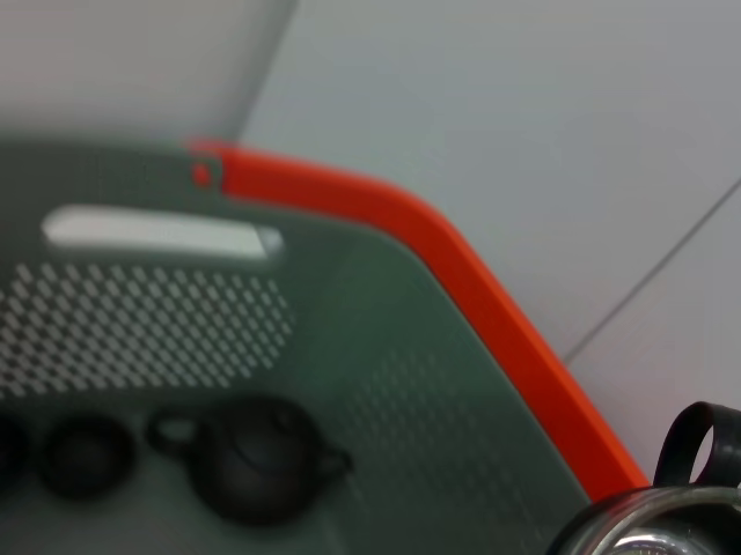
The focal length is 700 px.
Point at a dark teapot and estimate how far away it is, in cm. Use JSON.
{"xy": [258, 459], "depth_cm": 38.0}
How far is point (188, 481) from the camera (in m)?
0.397
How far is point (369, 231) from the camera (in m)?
0.366
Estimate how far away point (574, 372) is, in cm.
37.5
